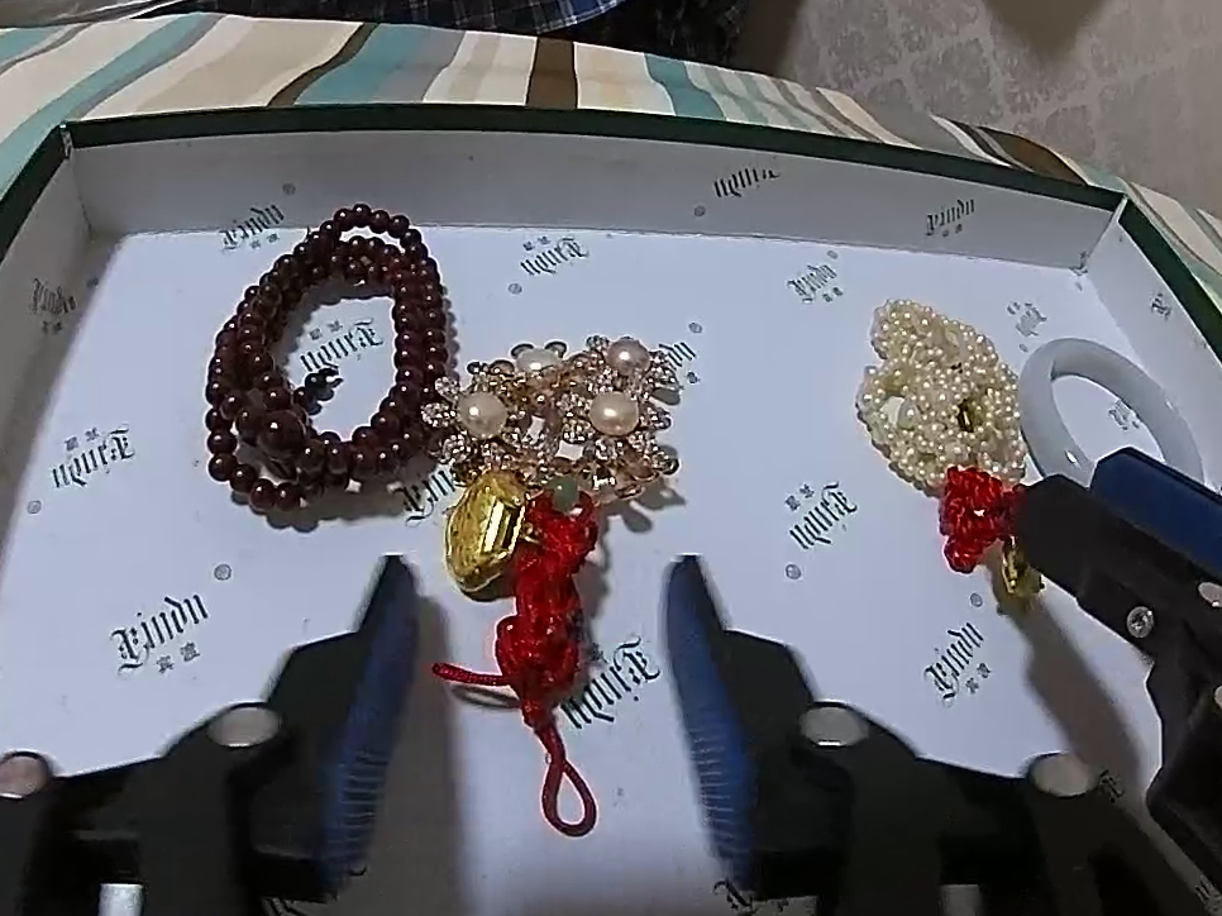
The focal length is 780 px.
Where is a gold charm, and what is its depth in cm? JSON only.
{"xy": [482, 532], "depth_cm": 12.9}
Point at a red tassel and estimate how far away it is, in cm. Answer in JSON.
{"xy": [539, 640], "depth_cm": 11.3}
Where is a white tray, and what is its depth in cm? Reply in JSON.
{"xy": [39, 509], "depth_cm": 12.9}
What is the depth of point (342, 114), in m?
0.170
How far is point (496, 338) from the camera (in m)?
0.173
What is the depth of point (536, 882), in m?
0.101
